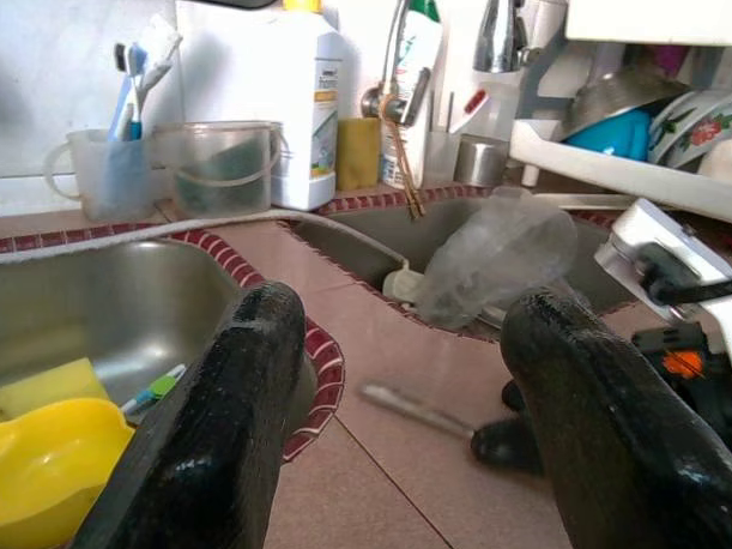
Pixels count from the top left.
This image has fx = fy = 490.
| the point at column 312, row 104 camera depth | 0.505m |
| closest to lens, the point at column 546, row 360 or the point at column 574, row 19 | the point at column 546, row 360 |
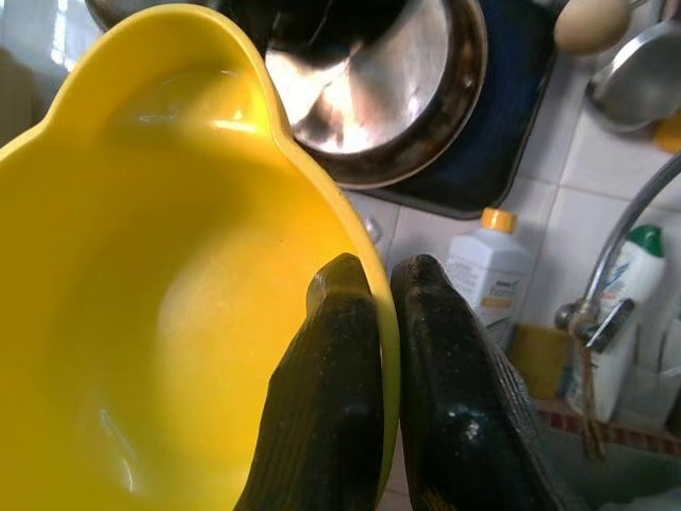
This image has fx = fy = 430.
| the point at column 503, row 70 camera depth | 0.488m |
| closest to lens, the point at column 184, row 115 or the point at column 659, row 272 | the point at column 184, row 115 |
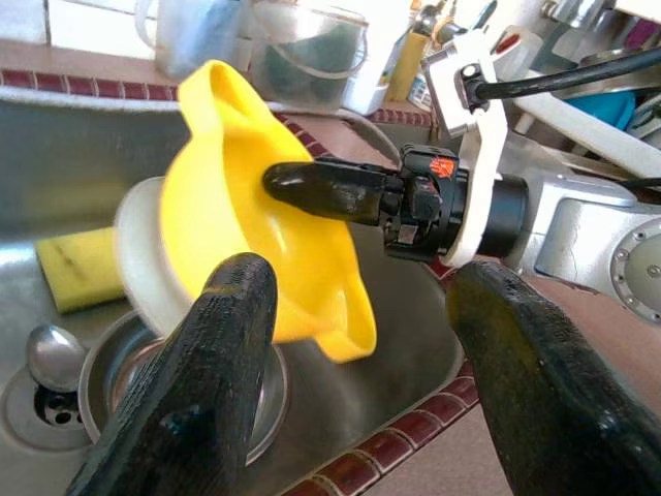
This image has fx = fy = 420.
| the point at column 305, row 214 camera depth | 0.263m |
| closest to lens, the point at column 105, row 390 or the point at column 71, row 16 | the point at column 105, row 390 |
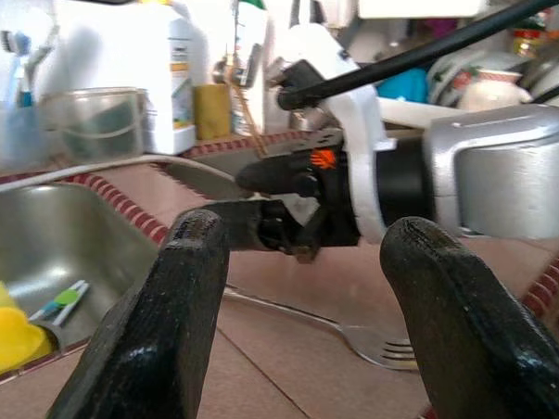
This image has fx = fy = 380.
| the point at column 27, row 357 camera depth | 0.342m |
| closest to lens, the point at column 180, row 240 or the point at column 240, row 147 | the point at column 180, row 240 |
